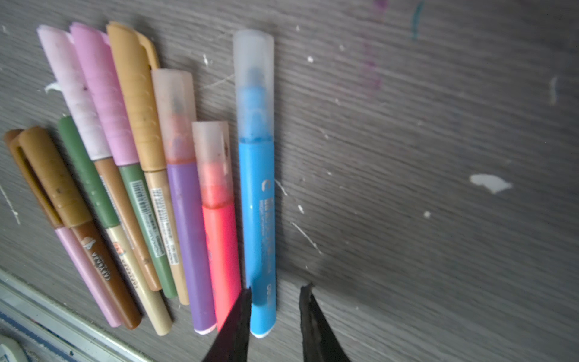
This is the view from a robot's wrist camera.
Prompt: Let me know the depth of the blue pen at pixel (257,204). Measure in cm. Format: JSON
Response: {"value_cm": 8.6}

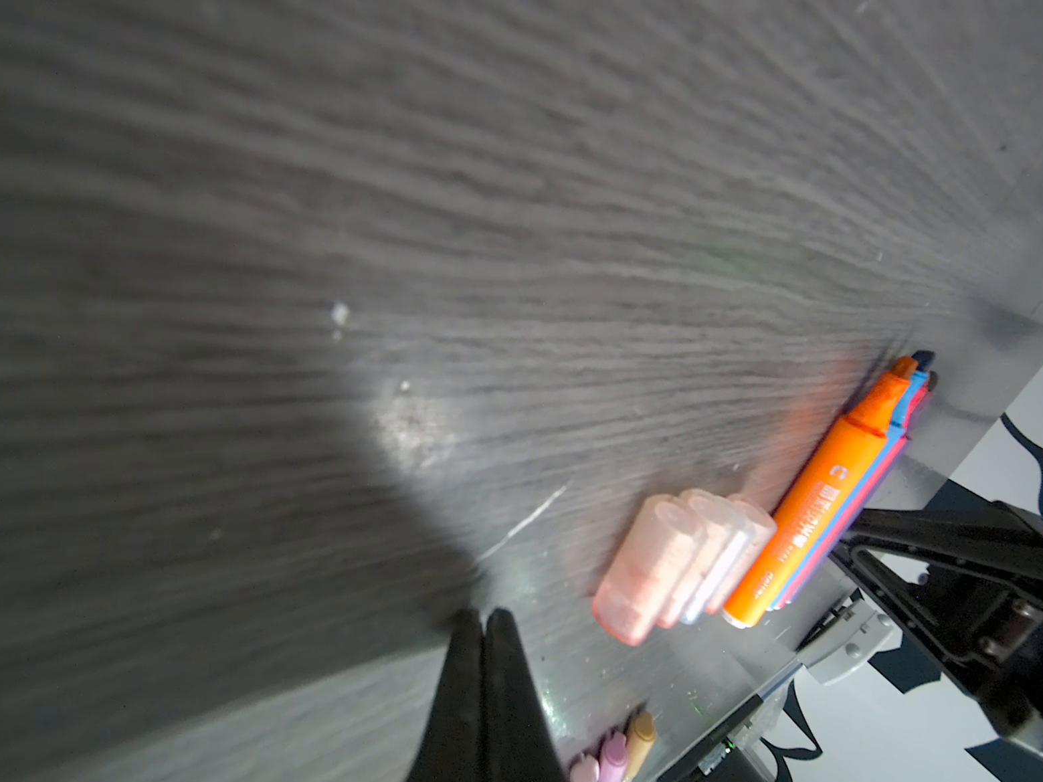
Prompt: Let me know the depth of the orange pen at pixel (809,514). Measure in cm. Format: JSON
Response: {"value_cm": 17.3}

